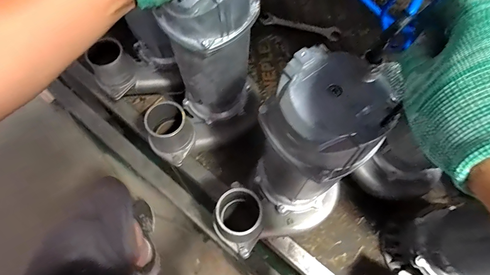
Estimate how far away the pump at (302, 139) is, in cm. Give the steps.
Edges: (367, 63), (229, 247)
Physical size ≈ 32.1 cm
Size in pixels = √((367 - 229)² + (247 - 63)²) = 230 px
Focal length ≈ 300 px
Distance = focal length × physical size / size in pixels = 300 × 32.1 / 230 = 41.9 cm
